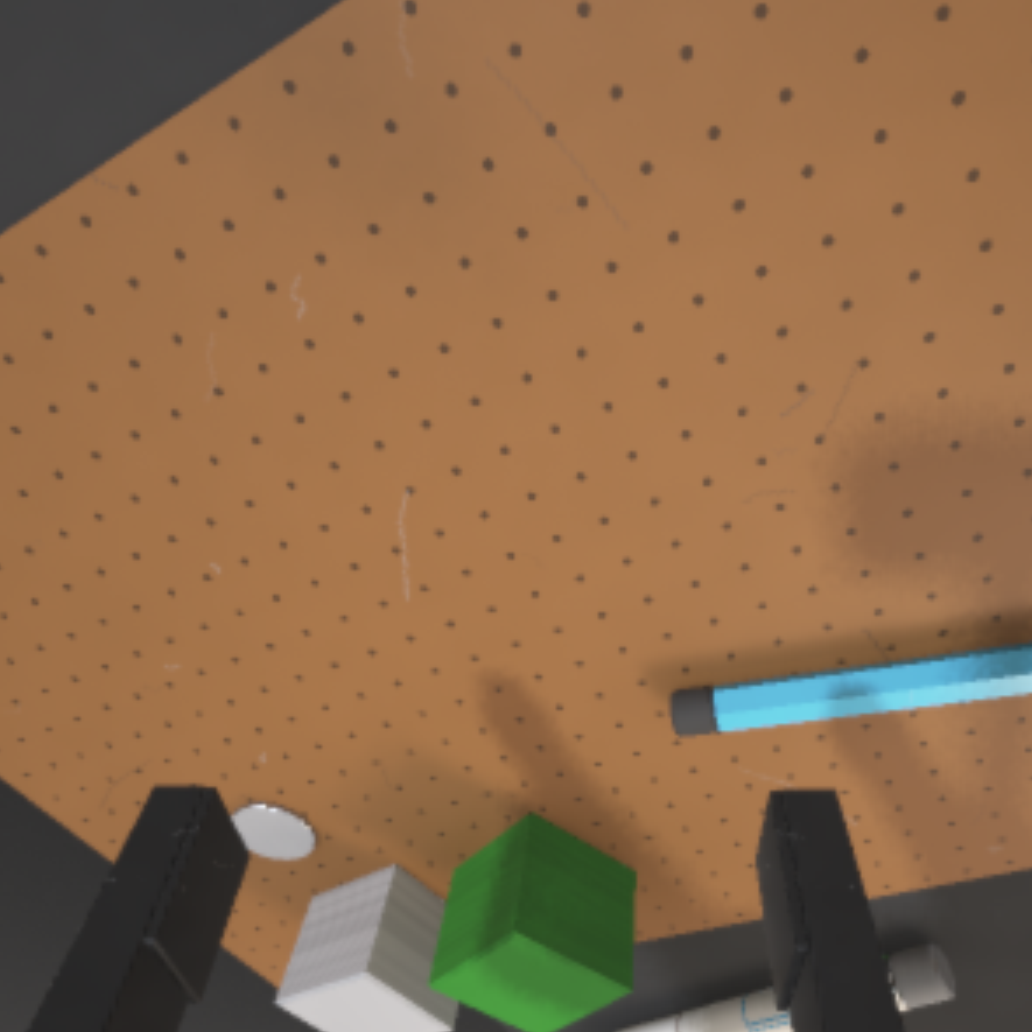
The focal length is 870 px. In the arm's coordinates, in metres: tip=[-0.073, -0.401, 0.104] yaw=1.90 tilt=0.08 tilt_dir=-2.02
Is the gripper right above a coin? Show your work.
Coin: at (274, 830)
Going straight down, the gripper lands at: (552, 523)
Gap right in the image ≈ -0.081 m
Gap up in the image ≈ -0.100 m
Image right, in the arm's axes = (cos(yaw), sin(yaw)) = (cos(1.90), sin(1.90)) = (-0.323, 0.946)
Image up, in the arm's axes = (-sin(yaw), cos(yaw)) = (-0.946, -0.323)
Move = gap right × image right + gap up × image up = -0.081 × (-0.323, 0.946) + (-0.100) × (-0.946, -0.323) = (0.121, -0.044) m
New position = tip + move = (-0.073, -0.401) + (0.121, -0.044) = (0.048, -0.445) m
Length of the move = √(0.121² + (-0.044)²) = 0.129 m
Lined up (within 0.02 m)? 0.129 ≥ 0.02, so no
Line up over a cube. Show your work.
Cube: at (536, 928)
Going straight down, the gripper lands at: (552, 523)
Gap right in the image ≈ -0.004 m
Gap up in the image ≈ -0.092 m
Image right, in the arm's axes = (cos(yaw), sin(yaw)) = (cos(1.90), sin(1.90)) = (-0.323, 0.946)
Image up, in the arm's axes = (-sin(yaw), cos(yaw)) = (-0.946, -0.323)
Move = gap right × image right + gap up × image up = -0.004 × (-0.323, 0.946) + (-0.092) × (-0.946, -0.323) = (0.088, 0.026) m
New position = tip + move = (-0.073, -0.401) + (0.088, 0.026) = (0.015, -0.375) m
Length of the move = √(0.088² + 0.026²) = 0.092 m
Already lined up (within 0.02 m)? 0.092 ≥ 0.02, so no
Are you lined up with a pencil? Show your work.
Pencil: at (897, 683)
Going straight down, the gripper lands at: (552, 523)
Gap right in the image ≈ 0.071 m
Gap up in the image ≈ -0.031 m
Image right, in the arm's axes = (cos(yaw), sin(yaw)) = (cos(1.90), sin(1.90)) = (-0.323, 0.946)
Image up, in the arm's axes = (-sin(yaw), cos(yaw)) = (-0.946, -0.323)
Move = gap right × image right + gap up × image up = 0.071 × (-0.323, 0.946) + (-0.031) × (-0.946, -0.323) = (0.006, 0.077) m
New position = tip + move = (-0.073, -0.401) + (0.006, 0.077) = (-0.067, -0.324) m
Length of the move = √(0.006² + 0.077²) = 0.077 m
Lined up (within 0.02 m)? 0.077 ≥ 0.02, so no
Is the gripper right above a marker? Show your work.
Marker: at (753, 1019)
Going straight down, the gripper lands at: (552, 523)
Gap right in the image ≈ 0.057 m
Gap up in the image ≈ -0.171 m
Image right, in the arm's axes = (cos(yaw), sin(yaw)) = (cos(1.90), sin(1.90)) = (-0.323, 0.946)
Image up, in the arm's axes = (-sin(yaw), cos(yaw)) = (-0.946, -0.323)
Move = gap right × image right + gap up × image up = 0.057 × (-0.323, 0.946) + (-0.171) × (-0.946, -0.323) = (0.143, 0.109) m
New position = tip + move = (-0.073, -0.401) + (0.143, 0.109) = (0.070, -0.292) m
Length of the move = √(0.143² + 0.109²) = 0.180 m
Lined up (within 0.02 m)? 0.180 ≥ 0.02, so no
